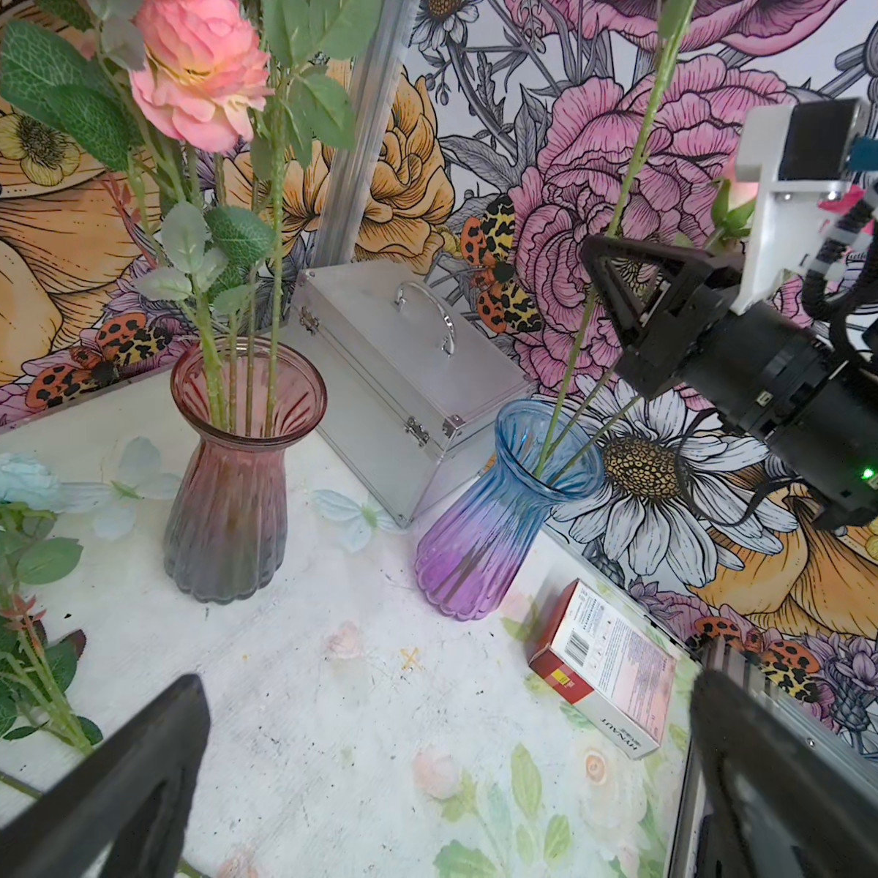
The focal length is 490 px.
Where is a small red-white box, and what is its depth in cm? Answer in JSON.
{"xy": [595, 660], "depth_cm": 51.0}
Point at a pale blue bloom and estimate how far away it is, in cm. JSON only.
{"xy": [14, 477], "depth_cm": 39.2}
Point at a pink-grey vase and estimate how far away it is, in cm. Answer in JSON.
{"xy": [224, 535], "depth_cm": 38.9}
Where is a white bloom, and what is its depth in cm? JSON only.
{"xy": [113, 498], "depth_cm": 47.3}
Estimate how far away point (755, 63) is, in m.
0.43
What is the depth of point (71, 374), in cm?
52.4
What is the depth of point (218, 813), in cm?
35.5
